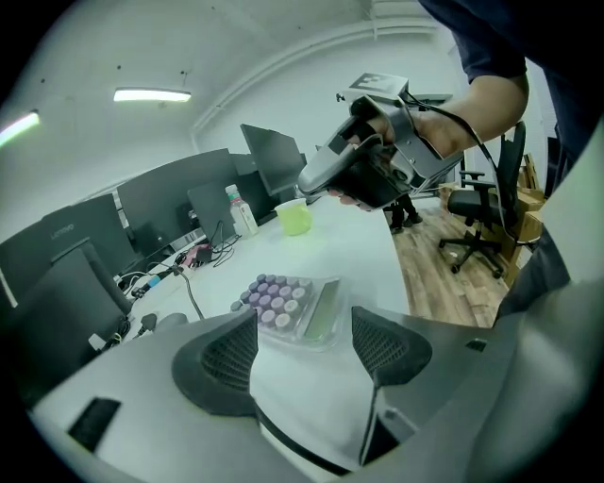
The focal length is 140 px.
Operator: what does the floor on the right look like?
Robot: it has a wood-plank pattern with visible grain.
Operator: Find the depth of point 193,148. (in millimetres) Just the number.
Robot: 2511
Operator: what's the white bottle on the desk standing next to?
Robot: it's standing next to the computer monitors.
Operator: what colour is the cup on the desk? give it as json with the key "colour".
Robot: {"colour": "yellow-green"}
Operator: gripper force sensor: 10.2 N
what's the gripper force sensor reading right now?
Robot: the gripper force sensor reads 10.2 N.
